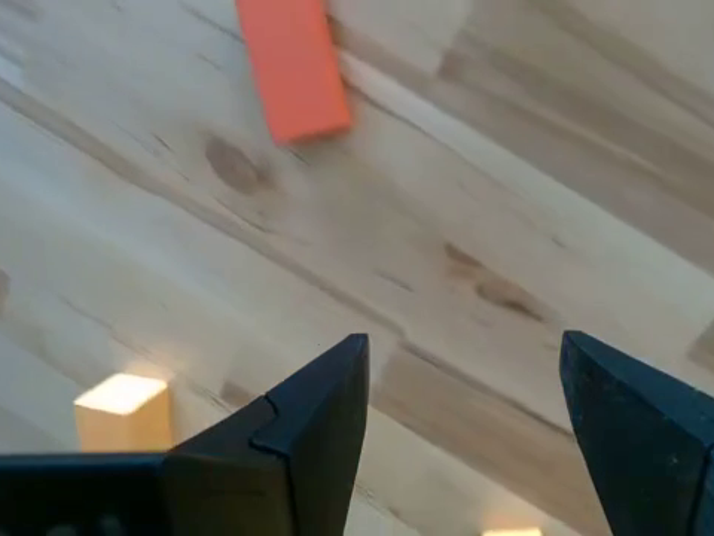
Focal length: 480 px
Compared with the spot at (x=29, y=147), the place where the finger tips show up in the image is lower.
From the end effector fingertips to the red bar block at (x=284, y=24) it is 14.3 centimetres.
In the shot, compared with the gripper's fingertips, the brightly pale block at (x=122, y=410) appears lower.
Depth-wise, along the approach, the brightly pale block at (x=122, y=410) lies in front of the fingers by 9.2 centimetres.
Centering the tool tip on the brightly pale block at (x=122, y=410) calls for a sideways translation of 15.4 centimetres left.
